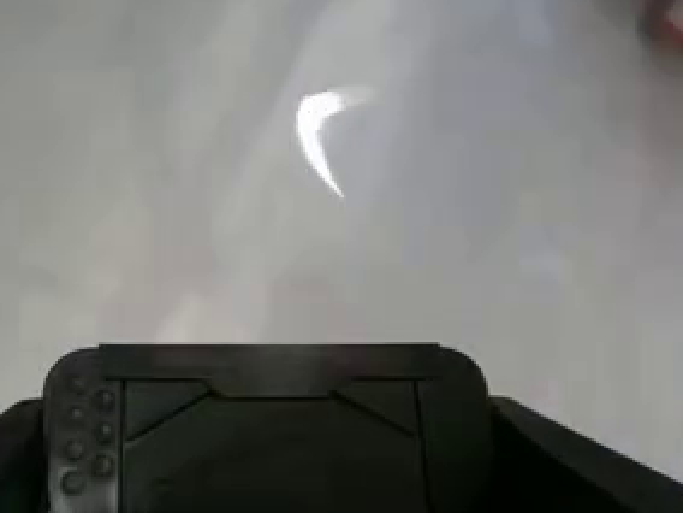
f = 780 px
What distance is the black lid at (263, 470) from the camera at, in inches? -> Approximately 3.5 in.
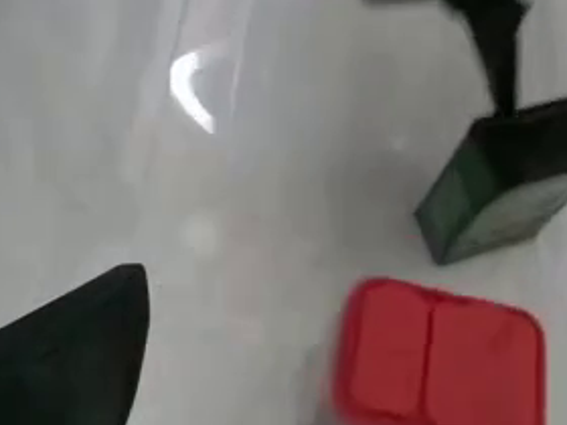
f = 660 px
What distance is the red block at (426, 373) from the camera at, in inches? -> Approximately 7.8 in.
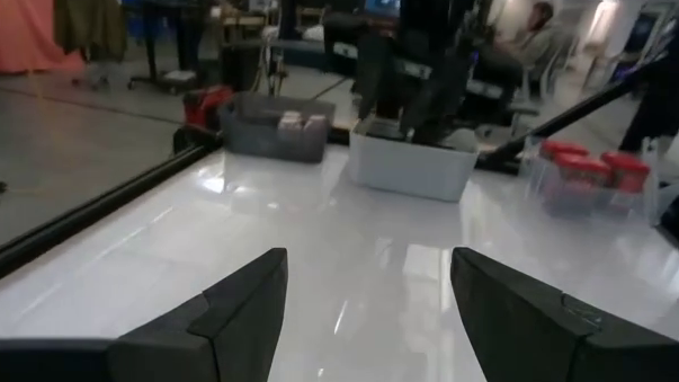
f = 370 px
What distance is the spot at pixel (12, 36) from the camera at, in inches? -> Approximately 149.5 in.
